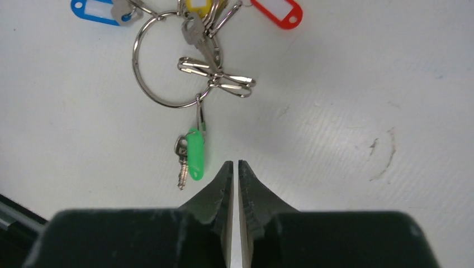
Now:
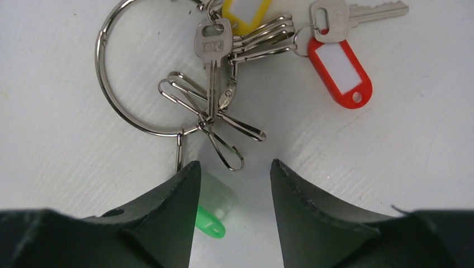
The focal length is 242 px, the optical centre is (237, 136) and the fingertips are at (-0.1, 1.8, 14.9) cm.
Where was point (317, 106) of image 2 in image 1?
[270, 36]
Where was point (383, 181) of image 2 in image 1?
[328, 84]
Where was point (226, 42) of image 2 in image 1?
[199, 25]
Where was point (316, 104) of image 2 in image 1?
[269, 35]
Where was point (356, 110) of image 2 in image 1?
[296, 28]
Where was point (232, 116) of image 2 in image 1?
[227, 72]
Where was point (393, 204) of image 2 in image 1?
[341, 103]
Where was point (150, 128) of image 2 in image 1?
[180, 104]
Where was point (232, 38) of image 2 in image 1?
[201, 20]
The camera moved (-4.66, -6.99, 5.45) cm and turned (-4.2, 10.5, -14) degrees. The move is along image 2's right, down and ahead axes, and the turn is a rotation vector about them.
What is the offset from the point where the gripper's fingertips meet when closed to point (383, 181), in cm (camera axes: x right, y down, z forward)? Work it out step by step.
Same point in image 1: (328, 84)
Lens distortion: small
With the camera's turn undone = (328, 84) rotated by (4.2, -10.5, 14) degrees = (293, 86)
Shift in y = 86 − 181 = -95 px
Pixels from centre = 86 − 136 = -50 px
Depth = (focal length × move down − pixels from centre × move ahead) / shift = (242 × (-6.99) − (-50) × 5.45) / (-95) = (-1691.58 − (-272.5)) / (-95) = -1419.08 / (-95) = 14.9 cm
Right of the camera = (x − centre x) × depth / focal length = (383 − 237) × 14.9 / 242 = 9.0 cm
Down from the camera = (y − centre y) × depth / focal length = (181 − 136) × 14.9 / 242 = 2.8 cm
Offset = (right, down, depth) − fingertips = (9.0, 2.8, 14.9) − (-0.1, 1.8, 14.9) = (9.1, 1.0, 0.0) cm
Between the fingers? no
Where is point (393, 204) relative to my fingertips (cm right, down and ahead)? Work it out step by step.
Same point in image 1: (341, 103)
Lens distortion: small
With the camera's turn undone = (341, 103) rotated by (4.2, -10.5, 14) degrees = (299, 107)
Shift in y = 107 − 204 = -97 px
Pixels from centre = 107 − 136 = -29 px
Depth = (focal length × move down − pixels from centre × move ahead) / shift = (242 × (-6.99) − (-29) × 5.45) / (-97) = (-1691.58 − (-158.05)) / (-97) = -1533.53 / (-97) = 15.8 cm
Right of the camera = (x − centre x) × depth / focal length = (393 − 237) × 15.8 / 242 = 10.2 cm
Down from the camera = (y − centre y) × depth / focal length = (204 − 136) × 15.8 / 242 = 4.4 cm
Offset = (right, down, depth) − fingertips = (10.2, 4.4, 15.8) − (-0.1, 1.8, 14.9) = (10.3, 2.6, 0.9) cm
Between the fingers? no
